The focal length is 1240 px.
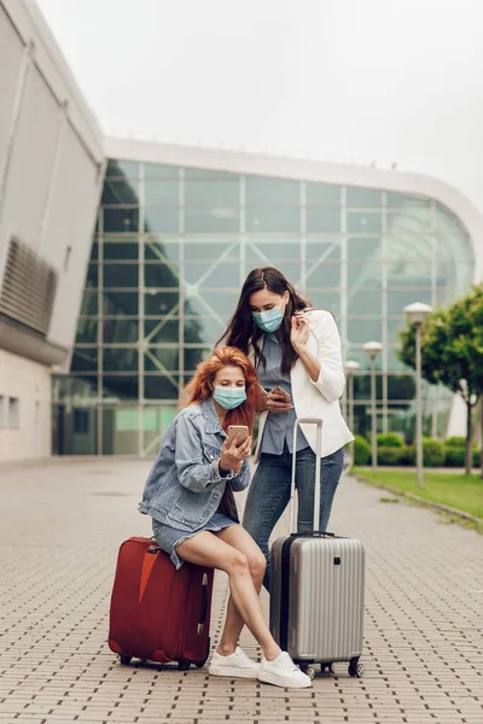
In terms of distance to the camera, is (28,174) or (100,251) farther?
(100,251)

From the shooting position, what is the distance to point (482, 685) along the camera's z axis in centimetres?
573

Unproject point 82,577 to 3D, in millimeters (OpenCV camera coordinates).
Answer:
(-1289, 1750, 10070)

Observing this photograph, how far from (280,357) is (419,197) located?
40.4m

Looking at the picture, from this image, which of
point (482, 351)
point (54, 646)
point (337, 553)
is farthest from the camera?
point (482, 351)

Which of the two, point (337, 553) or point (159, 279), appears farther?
point (159, 279)

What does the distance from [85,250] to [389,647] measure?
1527 inches

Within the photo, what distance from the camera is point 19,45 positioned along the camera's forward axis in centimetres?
3055

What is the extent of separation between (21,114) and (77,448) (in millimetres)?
16474

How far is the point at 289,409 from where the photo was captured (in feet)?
19.4

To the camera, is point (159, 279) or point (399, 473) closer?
point (399, 473)

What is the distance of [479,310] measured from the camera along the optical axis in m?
30.5

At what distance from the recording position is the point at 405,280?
149 ft

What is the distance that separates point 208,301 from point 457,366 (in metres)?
14.5

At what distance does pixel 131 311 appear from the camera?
4566cm

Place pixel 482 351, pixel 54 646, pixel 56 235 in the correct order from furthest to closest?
pixel 56 235 > pixel 482 351 > pixel 54 646

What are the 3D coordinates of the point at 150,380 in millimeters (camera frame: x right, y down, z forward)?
(-3346, 687, 45531)

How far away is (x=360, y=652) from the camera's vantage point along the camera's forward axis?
585cm

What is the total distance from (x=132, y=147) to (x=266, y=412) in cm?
4004

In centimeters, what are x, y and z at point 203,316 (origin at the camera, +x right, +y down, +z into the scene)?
(-138, -165, 4509)

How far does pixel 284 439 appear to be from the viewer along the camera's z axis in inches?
236

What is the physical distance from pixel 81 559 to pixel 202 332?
33688 mm

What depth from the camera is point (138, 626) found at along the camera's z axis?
582 centimetres
